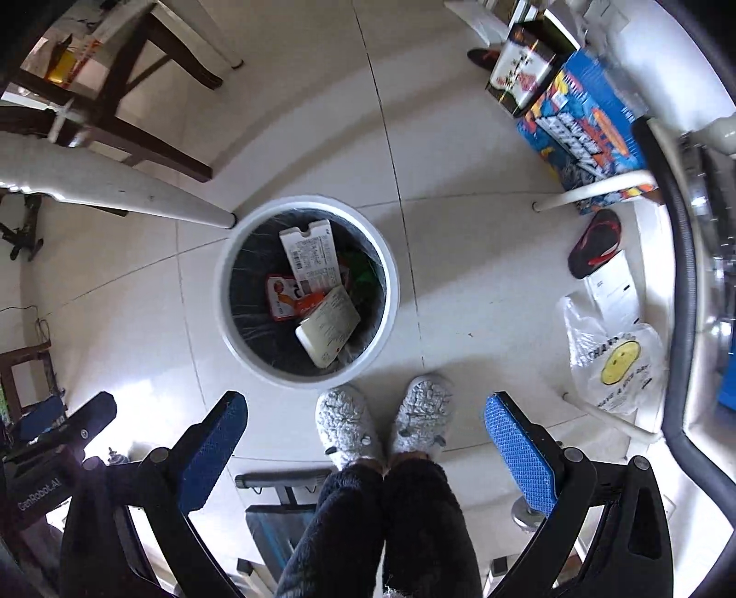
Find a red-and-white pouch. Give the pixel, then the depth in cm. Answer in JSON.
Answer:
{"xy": [282, 297], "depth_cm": 46.8}

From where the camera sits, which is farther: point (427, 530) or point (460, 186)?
point (460, 186)

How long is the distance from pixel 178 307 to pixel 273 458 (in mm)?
480

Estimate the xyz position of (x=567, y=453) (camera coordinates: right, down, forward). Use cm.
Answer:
(6.4, 4.5, 6.5)

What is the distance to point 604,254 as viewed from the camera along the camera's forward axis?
508 millimetres

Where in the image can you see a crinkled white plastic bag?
[617, 368]

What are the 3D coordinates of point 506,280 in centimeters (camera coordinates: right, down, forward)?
(30.7, -7.1, 56.5)

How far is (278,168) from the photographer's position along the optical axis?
586 mm

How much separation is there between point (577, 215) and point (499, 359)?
0.42 m

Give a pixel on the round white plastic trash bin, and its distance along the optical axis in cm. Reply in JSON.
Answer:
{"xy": [391, 295], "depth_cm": 33.0}

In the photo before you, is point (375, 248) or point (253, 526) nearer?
point (375, 248)

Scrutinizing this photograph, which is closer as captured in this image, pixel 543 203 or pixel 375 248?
pixel 375 248

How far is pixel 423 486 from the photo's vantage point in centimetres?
43.1

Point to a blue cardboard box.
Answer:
(584, 124)

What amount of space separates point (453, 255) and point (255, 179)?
1.626ft

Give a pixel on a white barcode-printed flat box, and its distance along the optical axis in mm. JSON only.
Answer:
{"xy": [311, 258], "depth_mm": 407}

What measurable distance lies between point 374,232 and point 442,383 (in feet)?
1.23

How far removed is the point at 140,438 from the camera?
0.72 meters

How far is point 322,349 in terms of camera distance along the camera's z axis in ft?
1.24

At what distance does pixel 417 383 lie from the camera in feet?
1.86

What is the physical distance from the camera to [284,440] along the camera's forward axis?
64.9 centimetres

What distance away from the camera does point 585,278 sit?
1.764 feet

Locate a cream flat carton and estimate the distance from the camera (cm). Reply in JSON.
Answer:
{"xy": [328, 332], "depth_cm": 39.4}
